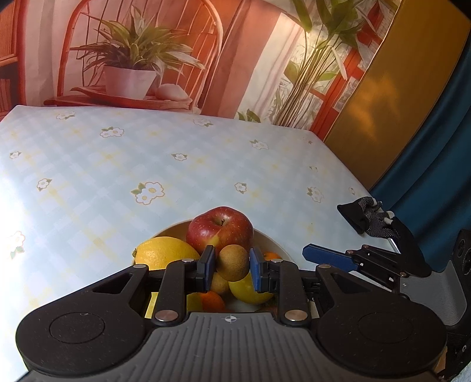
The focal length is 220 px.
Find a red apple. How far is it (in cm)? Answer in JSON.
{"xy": [220, 227], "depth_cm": 21.0}
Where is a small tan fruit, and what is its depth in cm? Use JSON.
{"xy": [232, 264], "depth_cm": 13.4}
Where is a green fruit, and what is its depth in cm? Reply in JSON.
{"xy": [243, 289], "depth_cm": 20.2}
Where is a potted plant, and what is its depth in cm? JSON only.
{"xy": [134, 55], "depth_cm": 41.0}
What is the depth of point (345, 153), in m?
0.790
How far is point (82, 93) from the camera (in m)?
0.437
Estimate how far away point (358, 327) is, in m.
0.048
